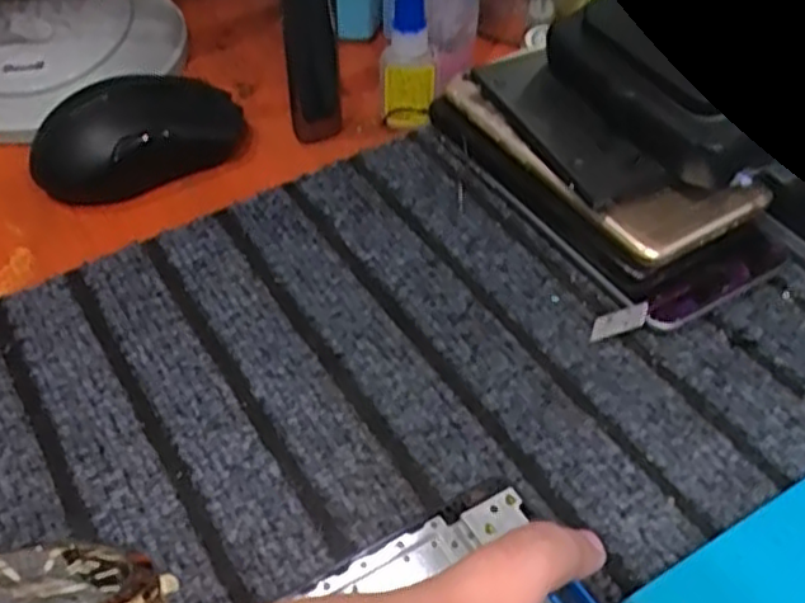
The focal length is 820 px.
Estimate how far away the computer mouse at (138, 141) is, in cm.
40.0
